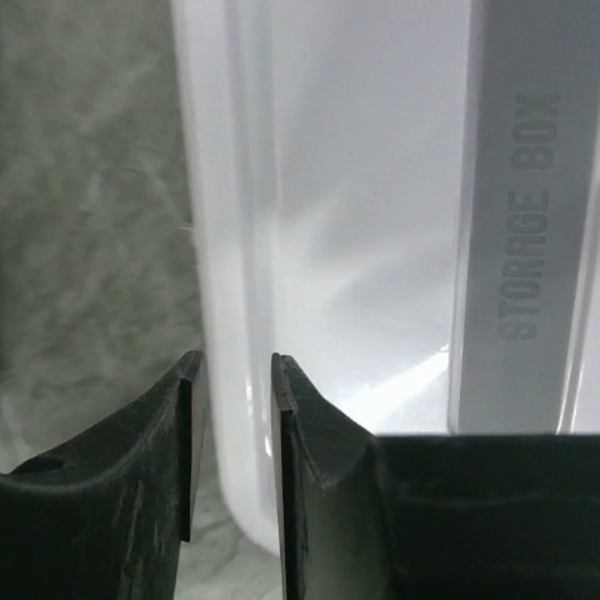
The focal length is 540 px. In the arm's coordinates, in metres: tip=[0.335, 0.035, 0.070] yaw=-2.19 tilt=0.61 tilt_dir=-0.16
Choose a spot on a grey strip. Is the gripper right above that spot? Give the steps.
Grey strip: at (543, 38)
Going straight down, the gripper lands at: (289, 302)
Error right in the picture ≈ 0.072 m
Error up in the picture ≈ 0.085 m
Picture right, in the arm's axes = (cos(yaw), sin(yaw)) = (cos(-2.19), sin(-2.19)) = (-0.580, -0.814)
Picture up, in the arm's axes = (-sin(yaw), cos(yaw)) = (0.814, -0.580)
Move = error right · picture right + error up · picture up = 0.072 · (-0.580, -0.814) + 0.085 · (0.814, -0.580) = (0.027, -0.108) m
Goal = tip + move = (0.335, 0.035) + (0.027, -0.108) = (0.362, -0.073) m
Distance to move = √(0.027² + (-0.108)²) = 0.111 m
Lined up (within 0.02 m)? 0.111 ≥ 0.02, so no
